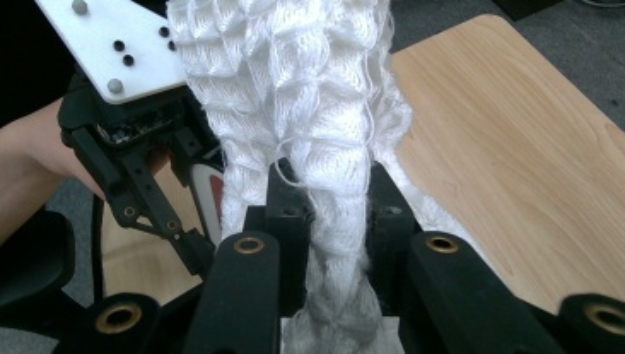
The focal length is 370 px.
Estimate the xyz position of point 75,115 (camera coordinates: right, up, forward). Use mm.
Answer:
(-118, 31, 178)

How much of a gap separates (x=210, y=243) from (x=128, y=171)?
0.187ft

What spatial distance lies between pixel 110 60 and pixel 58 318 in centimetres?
44.0

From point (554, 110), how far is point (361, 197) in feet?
1.476

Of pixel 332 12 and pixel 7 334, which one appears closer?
pixel 332 12

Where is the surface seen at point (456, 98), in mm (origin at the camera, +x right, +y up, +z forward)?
(176, 97, 461)

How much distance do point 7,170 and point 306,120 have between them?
27.9cm

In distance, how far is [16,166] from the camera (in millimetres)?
254

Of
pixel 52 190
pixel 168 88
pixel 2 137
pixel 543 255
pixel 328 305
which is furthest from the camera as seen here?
pixel 543 255

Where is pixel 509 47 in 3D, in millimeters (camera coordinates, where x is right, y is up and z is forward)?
(251, 166, 481)

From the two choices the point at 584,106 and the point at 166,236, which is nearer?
the point at 166,236

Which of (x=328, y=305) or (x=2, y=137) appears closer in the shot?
(x=328, y=305)

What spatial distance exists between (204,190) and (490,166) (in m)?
0.358

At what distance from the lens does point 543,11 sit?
129.4cm

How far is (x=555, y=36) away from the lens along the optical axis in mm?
1242

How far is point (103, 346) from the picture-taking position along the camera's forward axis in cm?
5.0

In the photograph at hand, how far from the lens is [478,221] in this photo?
0.395 metres

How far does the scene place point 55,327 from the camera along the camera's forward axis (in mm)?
452

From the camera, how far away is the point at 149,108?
6.59 inches

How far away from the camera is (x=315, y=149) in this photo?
3.28 inches

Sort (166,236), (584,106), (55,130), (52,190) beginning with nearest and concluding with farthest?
1. (166,236)
2. (55,130)
3. (52,190)
4. (584,106)

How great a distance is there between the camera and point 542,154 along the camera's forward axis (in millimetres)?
415

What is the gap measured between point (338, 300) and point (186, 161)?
0.518 ft
